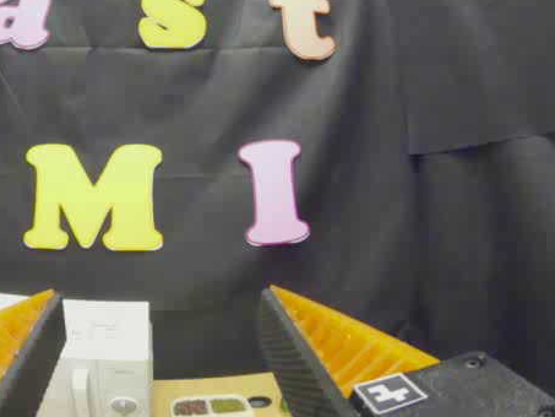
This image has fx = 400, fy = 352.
Measure pixel (161, 160) to the microwave oven at (96, 385), straight line. In centimeters, please.

Close to 65.2 centimeters.

How far from the camera would you say the microwave oven at (96, 385) is? In centimeters, please.

Somewhere near 50.5 centimeters.

I want to know how far pixel (393, 36) is from the camera. In centimeters, please.

It's about 110.8 centimeters away.

what is distance of pixel (9, 220) to the camera
In centimeters, please.

83.1 centimeters from the camera.

Tell me the distance from the viewpoint to pixel (386, 104). In centimeters, please.

Estimated at 110.2 centimeters.

Please estimate how far pixel (386, 104) lies from pixel (172, 218). In centimeters, please.

Looks like 70.9 centimeters.

Pixel (161, 160) is less than 200 centimeters from camera, true? Write 1 for yes and 0 for no.

1

How much distance separates the camera from pixel (215, 200)? In centimeters, please.

Around 99.5 centimeters.

